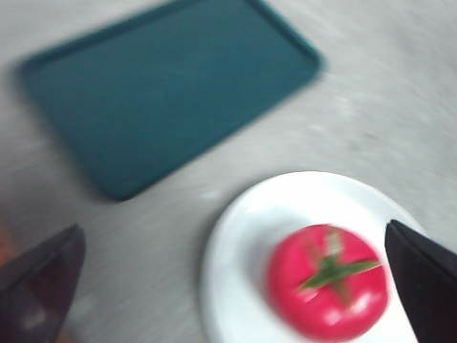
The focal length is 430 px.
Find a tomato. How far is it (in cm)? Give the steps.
Pixel: (326, 280)
Edge pixels: (284, 240), (370, 326)
Apparent size = √((370 − 284)² + (326 − 240)²) = 122 px
True size ≈ 7.5 cm
Depth = focal length × true size ÷ apparent size = 430 × 7.5 ÷ 122 = 26.4 cm
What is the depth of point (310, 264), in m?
0.279
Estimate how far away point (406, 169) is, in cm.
40.5
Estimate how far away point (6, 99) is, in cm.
36.9
